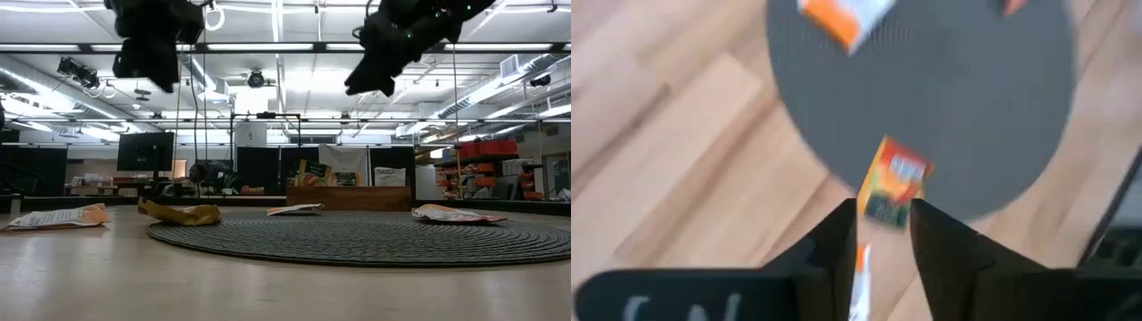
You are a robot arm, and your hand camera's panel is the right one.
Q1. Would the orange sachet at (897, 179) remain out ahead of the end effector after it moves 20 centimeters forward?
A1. No.

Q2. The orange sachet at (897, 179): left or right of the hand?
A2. Right.

